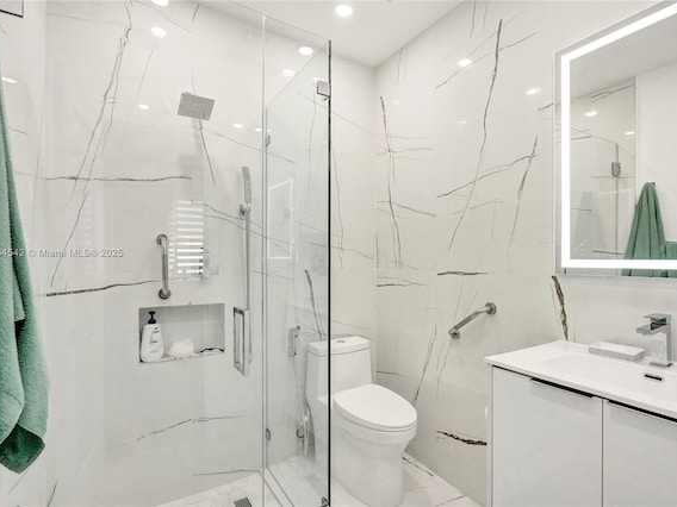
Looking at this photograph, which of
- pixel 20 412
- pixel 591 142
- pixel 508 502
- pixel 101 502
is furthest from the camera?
pixel 101 502

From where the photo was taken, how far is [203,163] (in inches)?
76.1

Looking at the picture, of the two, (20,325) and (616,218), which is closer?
(20,325)

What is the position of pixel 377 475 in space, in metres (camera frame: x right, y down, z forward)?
(0.19, 1.07, 1.83)

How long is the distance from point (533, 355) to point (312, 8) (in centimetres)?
202

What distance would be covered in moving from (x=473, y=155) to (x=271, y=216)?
1.07 meters

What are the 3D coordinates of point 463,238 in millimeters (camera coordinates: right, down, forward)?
(660, -79, 2005)

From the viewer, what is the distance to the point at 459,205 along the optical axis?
2.04 meters

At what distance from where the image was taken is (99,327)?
5.76ft

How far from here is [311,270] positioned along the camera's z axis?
5.42ft

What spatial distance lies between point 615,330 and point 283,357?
4.41 feet

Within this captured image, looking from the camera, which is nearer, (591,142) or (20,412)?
(20,412)

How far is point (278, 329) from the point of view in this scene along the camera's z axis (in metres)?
1.76

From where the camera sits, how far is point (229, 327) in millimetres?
1985

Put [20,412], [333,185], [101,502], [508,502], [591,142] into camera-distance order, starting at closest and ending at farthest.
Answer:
[20,412] < [508,502] < [591,142] < [101,502] < [333,185]

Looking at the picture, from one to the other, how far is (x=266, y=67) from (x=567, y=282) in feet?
5.37

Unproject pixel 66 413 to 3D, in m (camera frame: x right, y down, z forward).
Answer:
(-1.14, 0.67, 1.65)

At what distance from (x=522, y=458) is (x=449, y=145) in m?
1.54

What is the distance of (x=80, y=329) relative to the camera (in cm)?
171

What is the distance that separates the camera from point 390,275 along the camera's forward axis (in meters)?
2.53

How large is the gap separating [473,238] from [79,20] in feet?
6.66

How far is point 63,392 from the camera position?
1.63 metres

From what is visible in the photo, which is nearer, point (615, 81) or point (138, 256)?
point (615, 81)
